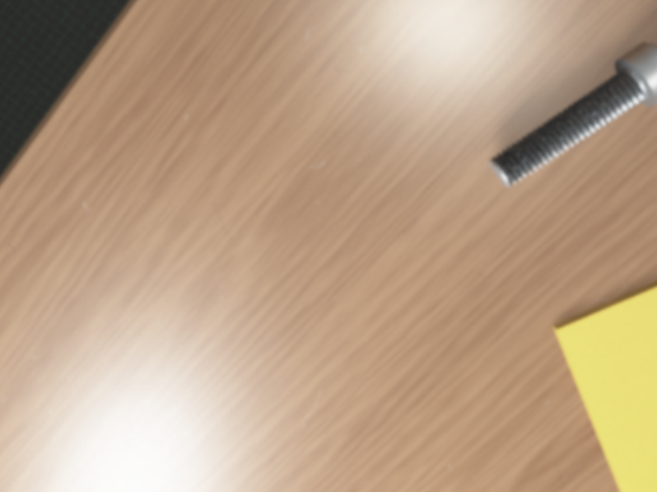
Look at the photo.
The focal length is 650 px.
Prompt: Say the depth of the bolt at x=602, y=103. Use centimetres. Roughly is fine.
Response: 21 centimetres.

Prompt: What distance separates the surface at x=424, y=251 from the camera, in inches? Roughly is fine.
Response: 9 inches.

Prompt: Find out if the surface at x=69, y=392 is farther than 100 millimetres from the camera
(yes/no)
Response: Yes.

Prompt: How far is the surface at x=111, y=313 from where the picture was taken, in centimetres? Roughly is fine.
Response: 23 centimetres.

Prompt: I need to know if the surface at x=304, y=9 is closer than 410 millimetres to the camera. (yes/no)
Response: Yes.

